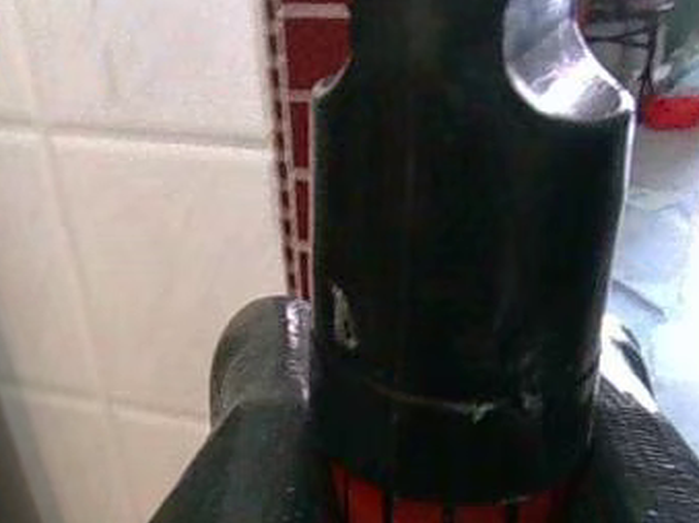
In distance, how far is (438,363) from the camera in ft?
0.198

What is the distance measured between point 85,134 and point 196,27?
126 mm

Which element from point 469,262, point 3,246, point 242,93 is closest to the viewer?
point 469,262

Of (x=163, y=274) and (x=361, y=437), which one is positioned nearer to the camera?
(x=361, y=437)

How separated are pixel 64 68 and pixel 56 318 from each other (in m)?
0.215

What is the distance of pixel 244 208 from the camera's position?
0.574 metres

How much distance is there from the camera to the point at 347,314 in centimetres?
6.3

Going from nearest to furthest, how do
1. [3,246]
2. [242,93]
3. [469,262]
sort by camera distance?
[469,262] → [242,93] → [3,246]

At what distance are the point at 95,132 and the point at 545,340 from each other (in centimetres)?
57.0

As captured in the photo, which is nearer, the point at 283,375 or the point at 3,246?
the point at 283,375

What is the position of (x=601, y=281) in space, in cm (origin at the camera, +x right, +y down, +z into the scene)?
(1.9, 0.1, 6.3)

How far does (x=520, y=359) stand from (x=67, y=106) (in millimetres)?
578

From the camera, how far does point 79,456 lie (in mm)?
764

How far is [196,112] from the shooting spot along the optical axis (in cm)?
55.3

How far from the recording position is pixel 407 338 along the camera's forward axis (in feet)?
0.198

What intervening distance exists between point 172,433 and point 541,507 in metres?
0.670

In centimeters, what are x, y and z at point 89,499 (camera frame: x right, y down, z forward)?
(-24.5, 22.5, 78.8)

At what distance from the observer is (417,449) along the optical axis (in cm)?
6.3

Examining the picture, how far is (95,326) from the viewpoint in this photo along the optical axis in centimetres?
67.9

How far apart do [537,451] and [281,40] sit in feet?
1.535

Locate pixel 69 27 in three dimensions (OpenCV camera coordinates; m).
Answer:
(-0.180, -0.149, 0.558)

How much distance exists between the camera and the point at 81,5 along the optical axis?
21.55 inches

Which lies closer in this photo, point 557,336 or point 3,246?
point 557,336
